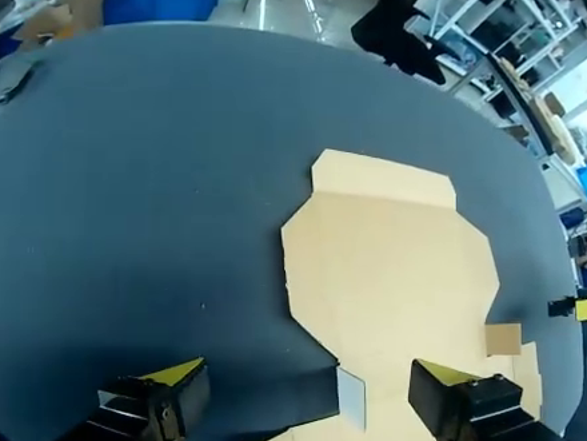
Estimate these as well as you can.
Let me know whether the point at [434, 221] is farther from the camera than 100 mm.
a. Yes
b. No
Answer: a. Yes
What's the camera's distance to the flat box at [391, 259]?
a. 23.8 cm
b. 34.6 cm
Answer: a. 23.8 cm
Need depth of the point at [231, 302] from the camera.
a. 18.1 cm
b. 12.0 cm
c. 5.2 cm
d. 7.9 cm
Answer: a. 18.1 cm
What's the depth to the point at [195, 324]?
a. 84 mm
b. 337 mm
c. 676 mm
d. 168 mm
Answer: d. 168 mm
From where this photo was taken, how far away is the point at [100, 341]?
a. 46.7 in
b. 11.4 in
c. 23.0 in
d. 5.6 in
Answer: d. 5.6 in
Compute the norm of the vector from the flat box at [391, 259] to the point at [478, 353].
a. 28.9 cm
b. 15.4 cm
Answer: b. 15.4 cm
